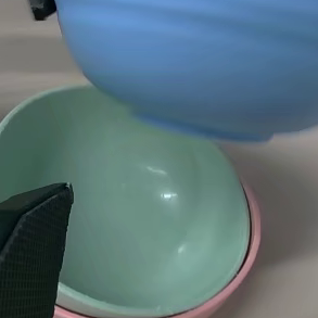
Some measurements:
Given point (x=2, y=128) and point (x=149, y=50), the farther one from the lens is point (x=2, y=128).
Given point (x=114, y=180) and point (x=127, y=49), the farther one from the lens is point (x=114, y=180).
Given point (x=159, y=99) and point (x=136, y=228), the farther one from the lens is point (x=136, y=228).
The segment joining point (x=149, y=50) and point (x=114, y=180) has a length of 14.1 cm.
